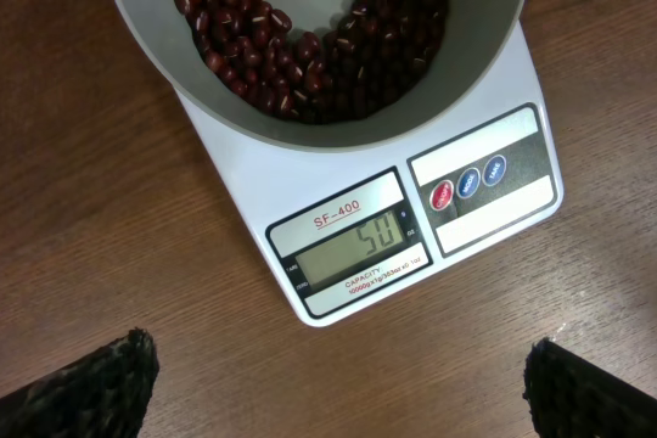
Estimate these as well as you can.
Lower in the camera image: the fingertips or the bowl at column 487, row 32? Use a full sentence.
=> The fingertips are lower in the camera image.
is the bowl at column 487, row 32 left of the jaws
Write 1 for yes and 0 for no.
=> 0
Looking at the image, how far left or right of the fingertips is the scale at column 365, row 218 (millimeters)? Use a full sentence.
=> In the left-right direction, the scale is displaced from the claw by 9 mm right.
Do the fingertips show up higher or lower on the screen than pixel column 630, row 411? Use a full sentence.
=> The fingertips are higher in the frame.
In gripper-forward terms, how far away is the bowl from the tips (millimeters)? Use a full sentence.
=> The fingertips would come level with the bowl after a forward move of 82 mm.
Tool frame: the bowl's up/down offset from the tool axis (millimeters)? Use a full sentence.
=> In the wrist camera image, the vertical offset of the bowl from the gripper's pointing line is 71 mm up.
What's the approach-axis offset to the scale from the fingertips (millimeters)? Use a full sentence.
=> Looking down the gripper's axis, the fingertips are behind the scale by 100 mm.
